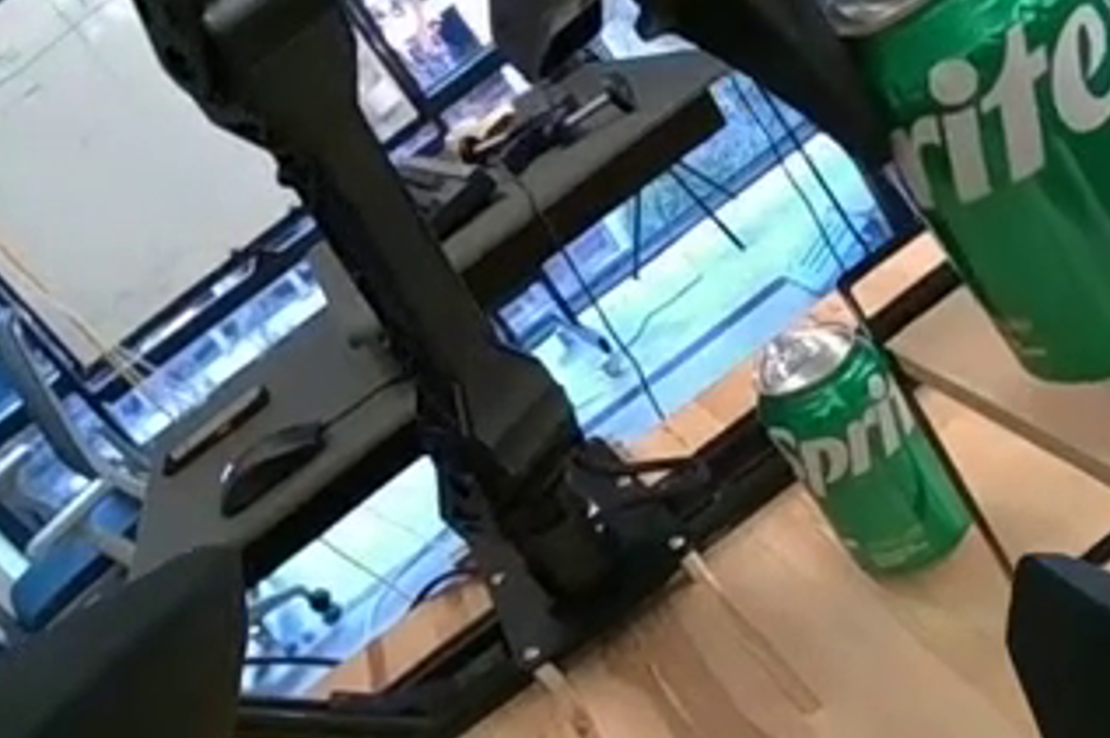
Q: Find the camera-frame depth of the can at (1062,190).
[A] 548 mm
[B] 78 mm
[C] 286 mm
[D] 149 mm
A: [C]
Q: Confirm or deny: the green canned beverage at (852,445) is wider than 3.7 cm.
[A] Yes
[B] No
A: [A]
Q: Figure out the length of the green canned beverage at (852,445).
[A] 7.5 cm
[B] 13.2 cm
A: [B]
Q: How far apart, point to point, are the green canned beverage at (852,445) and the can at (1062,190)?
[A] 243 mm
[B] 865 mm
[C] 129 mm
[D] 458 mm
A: [A]
